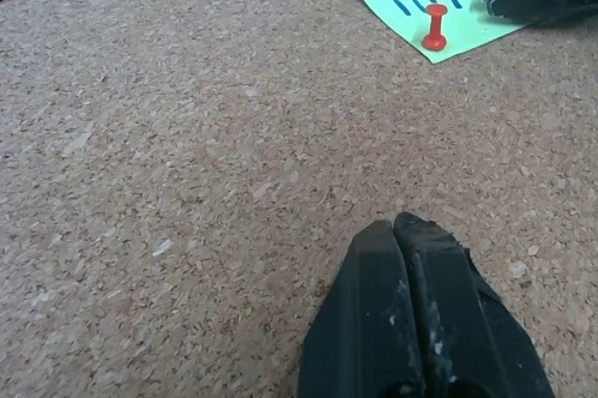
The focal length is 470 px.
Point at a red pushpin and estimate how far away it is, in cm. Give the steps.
Position in the image: (435, 42)
Endpoints: (434, 4), (434, 50)
Span in pixels = 50 - 4 = 46 px
Actual span ~ 1.4 cm
Depth = focal length * actual span / span in pixels = 470 * 1.4 / 46 = 14.3 cm
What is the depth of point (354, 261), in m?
0.081
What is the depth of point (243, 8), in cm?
16.1
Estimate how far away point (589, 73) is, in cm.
15.2
